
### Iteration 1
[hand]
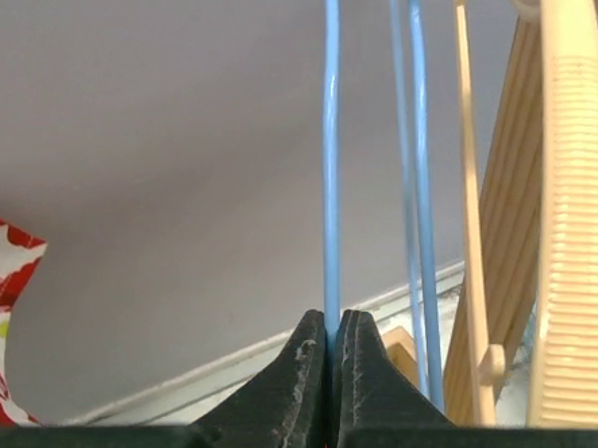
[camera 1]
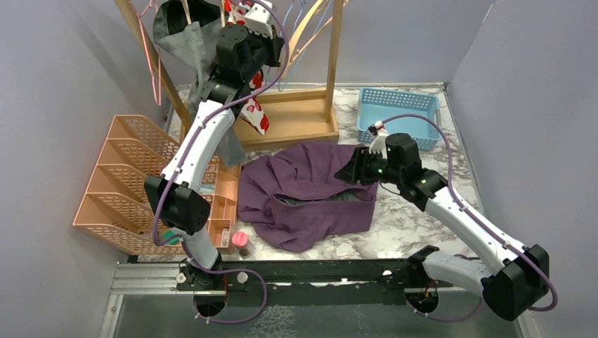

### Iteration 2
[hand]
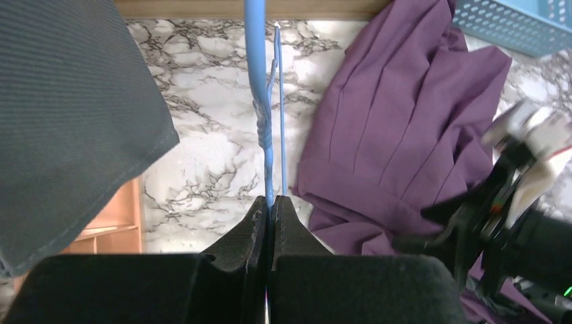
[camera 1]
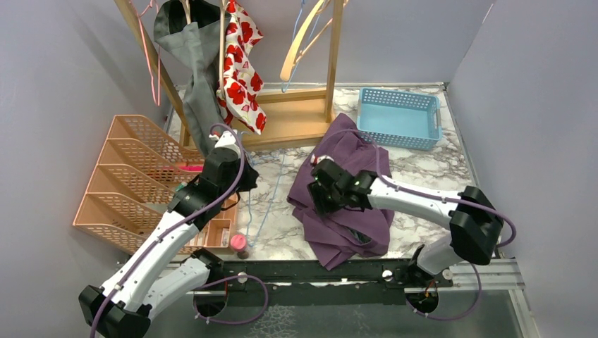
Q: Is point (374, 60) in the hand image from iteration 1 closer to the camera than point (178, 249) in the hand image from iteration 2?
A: No
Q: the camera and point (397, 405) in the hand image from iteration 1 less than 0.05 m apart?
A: No
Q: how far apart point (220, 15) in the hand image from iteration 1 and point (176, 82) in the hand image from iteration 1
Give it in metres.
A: 0.052 m
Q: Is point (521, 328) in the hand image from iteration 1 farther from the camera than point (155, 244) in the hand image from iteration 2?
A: Yes
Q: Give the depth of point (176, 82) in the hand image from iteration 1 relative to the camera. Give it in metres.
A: 0.392 m
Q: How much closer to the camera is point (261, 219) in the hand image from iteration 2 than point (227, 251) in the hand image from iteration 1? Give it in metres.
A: 0.416 m
